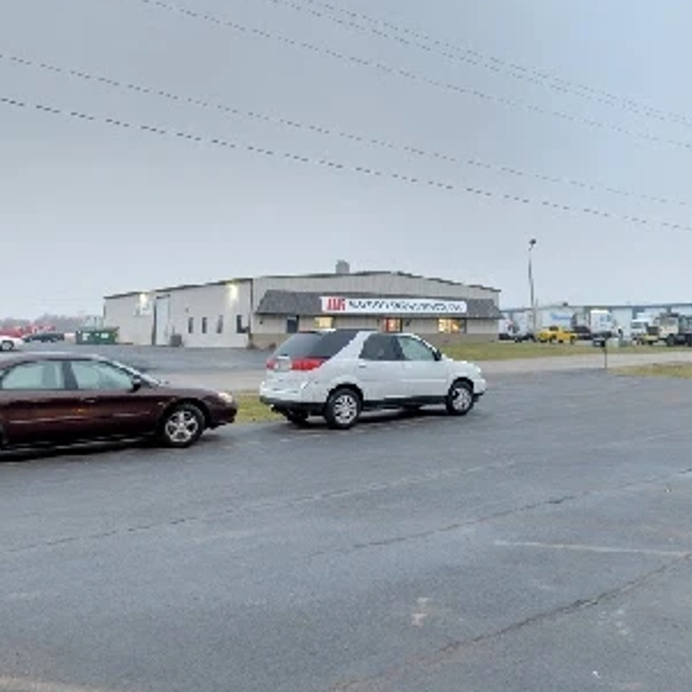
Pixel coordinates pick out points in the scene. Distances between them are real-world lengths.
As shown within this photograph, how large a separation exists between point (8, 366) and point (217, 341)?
6236 cm

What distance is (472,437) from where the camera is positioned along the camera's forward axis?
14.1 metres

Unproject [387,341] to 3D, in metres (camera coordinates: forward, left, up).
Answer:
(16.70, -0.84, 0.15)

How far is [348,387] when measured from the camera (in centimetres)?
1583

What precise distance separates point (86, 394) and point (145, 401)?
885mm

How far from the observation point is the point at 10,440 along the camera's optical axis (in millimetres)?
12567

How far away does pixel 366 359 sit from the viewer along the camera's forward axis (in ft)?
53.3

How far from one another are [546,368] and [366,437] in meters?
24.4

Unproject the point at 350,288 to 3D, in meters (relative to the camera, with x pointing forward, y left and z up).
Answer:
(70.68, -0.56, 4.91)

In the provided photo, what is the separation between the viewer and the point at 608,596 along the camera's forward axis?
5.71 m

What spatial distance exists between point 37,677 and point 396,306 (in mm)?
62981

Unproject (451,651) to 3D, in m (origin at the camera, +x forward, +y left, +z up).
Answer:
(4.88, -0.59, -1.60)

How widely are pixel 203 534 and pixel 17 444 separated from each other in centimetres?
585

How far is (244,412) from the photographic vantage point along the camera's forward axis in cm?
1853

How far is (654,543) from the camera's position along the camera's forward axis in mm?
7015

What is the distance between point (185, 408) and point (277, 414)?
4.52 m

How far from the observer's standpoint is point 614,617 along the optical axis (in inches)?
209

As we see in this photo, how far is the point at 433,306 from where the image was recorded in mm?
70292
